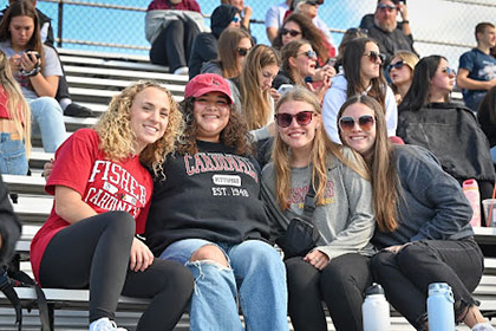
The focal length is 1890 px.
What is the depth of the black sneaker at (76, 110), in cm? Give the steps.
Edges: (63, 110), (93, 114)
Real span across the view ≈ 17.4 cm
Apparent span = √((93 - 63)² + (114 - 110)²) = 30 px
Distance = focal length · real span / apparent span = 1890 · 17.4 / 30 = 1096.2 cm
